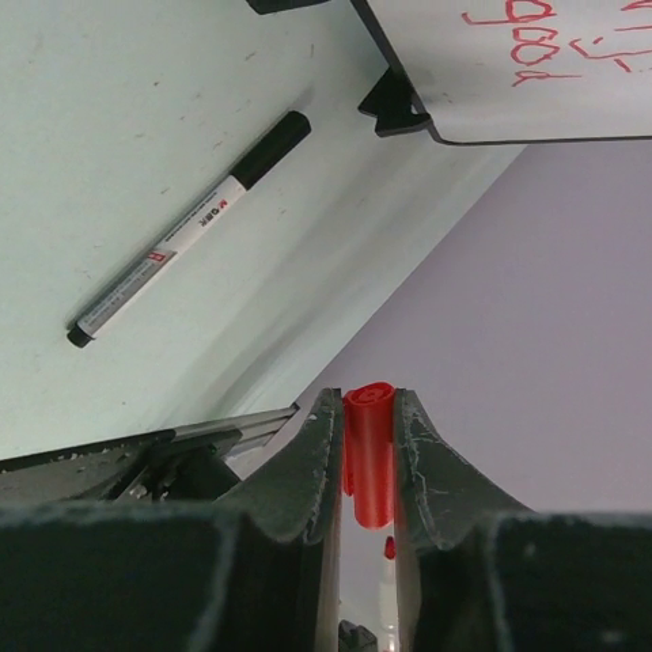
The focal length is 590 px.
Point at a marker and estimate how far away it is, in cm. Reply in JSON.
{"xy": [288, 132], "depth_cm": 26.1}
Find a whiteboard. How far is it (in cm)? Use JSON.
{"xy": [529, 68], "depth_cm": 26.4}
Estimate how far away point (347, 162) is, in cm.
35.7
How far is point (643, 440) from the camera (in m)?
0.778
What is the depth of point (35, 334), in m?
0.235
